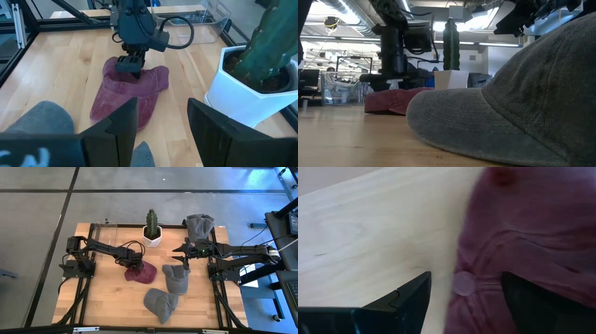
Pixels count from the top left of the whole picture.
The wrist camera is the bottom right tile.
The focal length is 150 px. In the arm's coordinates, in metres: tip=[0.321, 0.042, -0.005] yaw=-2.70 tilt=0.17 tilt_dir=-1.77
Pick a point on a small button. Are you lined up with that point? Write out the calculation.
Small button: pixel (464, 282)
Going straight down, the gripper lands at: (462, 278)
Error right in the image ≈ 0.000 m
Error up in the image ≈ 0.000 m
Image right, in the arm's axes = (cos(yaw), sin(yaw)) = (cos(-2.70), sin(-2.70)) = (-0.904, -0.427)
Image up, in the arm's axes = (-sin(yaw), cos(yaw)) = (0.427, -0.904)
Move = error right * image right + error up * image up = 0.000 * (-0.904, -0.427) + 0.000 * (0.427, -0.904) = (0.000, 0.000) m
Goal = tip + move = (0.321, 0.042) + (0.000, 0.000) = (0.321, 0.042) m
Length of the move = sqrt(0.000^2 + 0.000^2) = 0.000 m
Lined up (within 0.02 m)? 0.000 < 0.02, so yes
